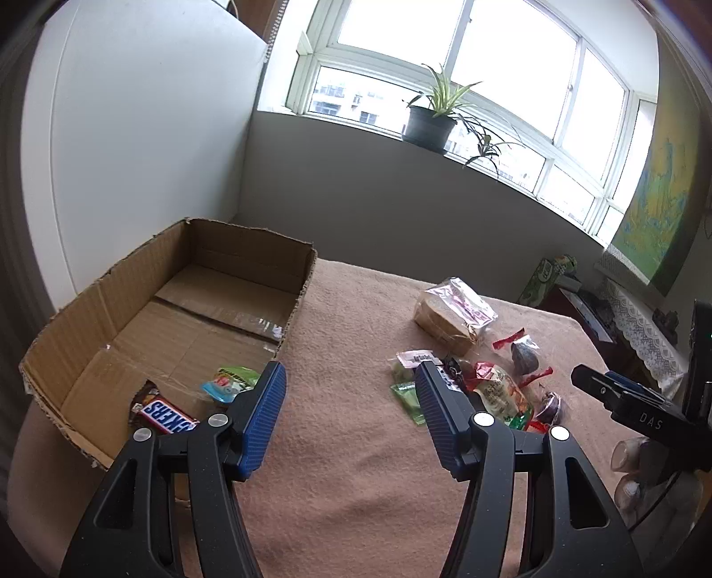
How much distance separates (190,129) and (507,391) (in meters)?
0.585

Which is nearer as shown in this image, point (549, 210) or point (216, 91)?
point (216, 91)

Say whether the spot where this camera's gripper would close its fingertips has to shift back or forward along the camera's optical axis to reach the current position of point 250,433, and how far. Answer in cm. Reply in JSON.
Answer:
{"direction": "back", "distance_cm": 6.0}

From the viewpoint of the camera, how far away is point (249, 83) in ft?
1.596

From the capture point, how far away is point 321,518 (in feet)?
0.425

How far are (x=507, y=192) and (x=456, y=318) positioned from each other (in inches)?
27.64

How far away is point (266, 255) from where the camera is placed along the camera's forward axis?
29.1 centimetres

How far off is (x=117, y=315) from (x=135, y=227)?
165 millimetres

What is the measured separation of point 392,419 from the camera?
21.0 centimetres

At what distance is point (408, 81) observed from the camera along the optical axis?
1.100 meters

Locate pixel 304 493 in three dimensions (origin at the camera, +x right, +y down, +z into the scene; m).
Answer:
(-0.030, 0.129, 0.143)

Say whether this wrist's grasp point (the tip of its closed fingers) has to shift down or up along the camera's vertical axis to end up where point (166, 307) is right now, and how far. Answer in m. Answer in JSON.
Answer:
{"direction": "up", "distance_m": 0.023}

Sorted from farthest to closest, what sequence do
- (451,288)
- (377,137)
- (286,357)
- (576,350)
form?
1. (377,137)
2. (576,350)
3. (451,288)
4. (286,357)

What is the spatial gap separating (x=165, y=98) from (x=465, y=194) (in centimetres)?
79.8

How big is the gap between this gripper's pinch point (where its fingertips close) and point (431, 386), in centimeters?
4.7

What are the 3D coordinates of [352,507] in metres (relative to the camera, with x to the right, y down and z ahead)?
(0.001, 0.139, 0.140)

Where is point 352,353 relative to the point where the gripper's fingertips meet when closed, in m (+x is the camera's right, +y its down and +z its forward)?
(0.001, 0.022, 0.132)

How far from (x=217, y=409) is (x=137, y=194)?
0.299 m

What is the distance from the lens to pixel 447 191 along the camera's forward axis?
0.747 metres

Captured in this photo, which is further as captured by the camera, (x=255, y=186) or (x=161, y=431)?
(x=255, y=186)

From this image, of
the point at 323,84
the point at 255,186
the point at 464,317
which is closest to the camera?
the point at 464,317

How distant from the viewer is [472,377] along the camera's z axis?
10.17 inches

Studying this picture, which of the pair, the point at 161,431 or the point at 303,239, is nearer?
the point at 161,431

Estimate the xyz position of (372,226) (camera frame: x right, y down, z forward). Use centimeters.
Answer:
(6.4, -20.7, 80.7)

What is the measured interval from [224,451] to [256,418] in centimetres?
1.7

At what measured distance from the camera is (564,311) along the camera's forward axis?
758 mm

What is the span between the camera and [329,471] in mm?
160
